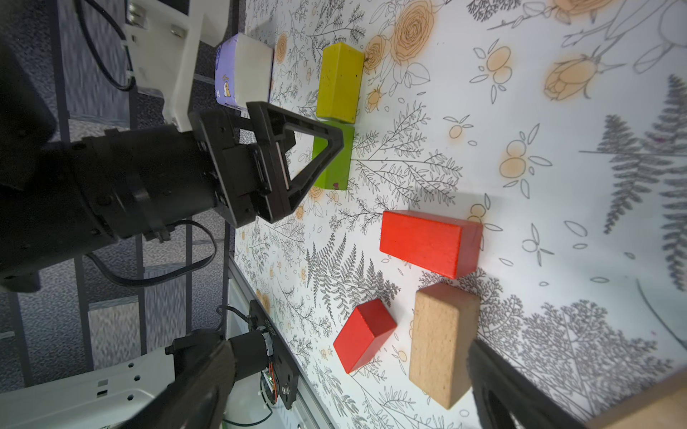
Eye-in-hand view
1. How far up or down in the gripper frame must the TCP shift to be aligned with the yellow block at (342, 60)?
(A) 109 millimetres up
(B) 109 millimetres down
A
2. How far up or down in the gripper frame must the TCP shift to be aligned with the green block at (332, 179)?
10 millimetres up
3. How far up or down in the gripper frame must the TCP shift to be aligned with the red block at (435, 242)?
10 millimetres up
4. Is the arm lined up on the tan block at (447, 309), give or take 30 millimetres?
(A) Yes
(B) No
B
5. Which way should I jog the tool to line it up with the red block at (435, 242), left or right?
(A) left
(B) right
B
6. How much left-right adjustment before the fingers are lined up with the yellow block at (342, 60)?
6 millimetres to the left
